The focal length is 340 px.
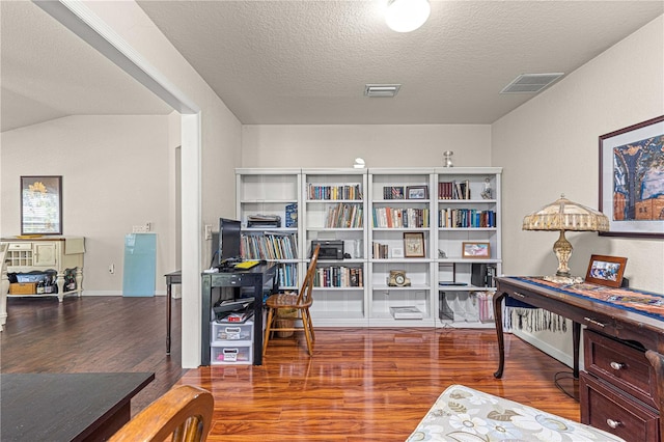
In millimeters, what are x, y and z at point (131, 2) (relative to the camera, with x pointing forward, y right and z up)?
(1844, -1093, 1189)

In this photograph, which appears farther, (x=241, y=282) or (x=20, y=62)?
(x=20, y=62)

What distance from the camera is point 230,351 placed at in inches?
112

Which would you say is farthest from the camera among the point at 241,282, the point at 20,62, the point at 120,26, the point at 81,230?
the point at 81,230

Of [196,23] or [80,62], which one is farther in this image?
[80,62]

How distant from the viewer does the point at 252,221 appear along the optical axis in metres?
3.89

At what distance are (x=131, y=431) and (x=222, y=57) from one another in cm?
263

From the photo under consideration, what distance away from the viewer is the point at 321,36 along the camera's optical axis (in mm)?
2227

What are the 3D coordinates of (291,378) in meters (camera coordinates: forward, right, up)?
(2.57, -0.31, -1.19)

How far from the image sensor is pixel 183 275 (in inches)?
109

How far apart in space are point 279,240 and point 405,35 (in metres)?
2.42

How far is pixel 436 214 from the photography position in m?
3.88

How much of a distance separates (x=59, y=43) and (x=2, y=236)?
4.24m

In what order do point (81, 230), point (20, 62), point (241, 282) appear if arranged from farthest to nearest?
point (81, 230) > point (20, 62) > point (241, 282)

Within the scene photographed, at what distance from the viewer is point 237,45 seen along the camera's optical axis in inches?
92.0

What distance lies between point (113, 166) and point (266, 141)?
3.14 metres

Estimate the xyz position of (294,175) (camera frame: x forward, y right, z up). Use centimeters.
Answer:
(411, -46, 55)

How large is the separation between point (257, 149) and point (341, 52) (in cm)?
203

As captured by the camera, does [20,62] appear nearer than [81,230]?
Yes

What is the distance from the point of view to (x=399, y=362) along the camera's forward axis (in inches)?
112

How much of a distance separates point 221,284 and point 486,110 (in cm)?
322

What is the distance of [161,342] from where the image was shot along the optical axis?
3316 millimetres

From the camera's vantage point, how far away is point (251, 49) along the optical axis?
2.39 metres
